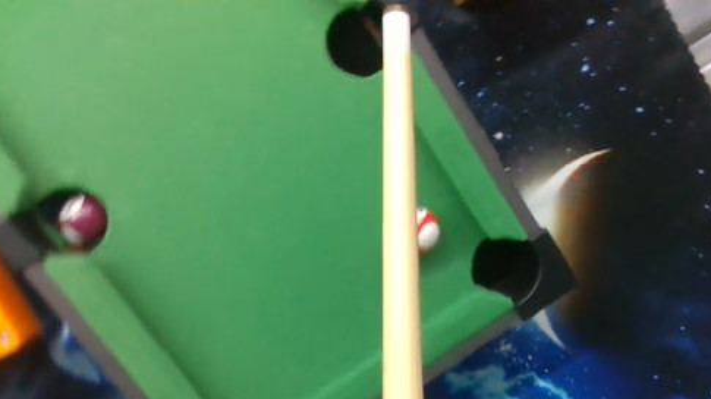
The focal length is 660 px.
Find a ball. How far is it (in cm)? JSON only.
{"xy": [428, 226], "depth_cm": 34.1}
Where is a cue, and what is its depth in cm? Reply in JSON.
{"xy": [402, 361], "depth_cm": 16.9}
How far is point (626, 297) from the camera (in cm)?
45.2
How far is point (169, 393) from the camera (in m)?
0.335
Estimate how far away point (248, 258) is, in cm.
34.9
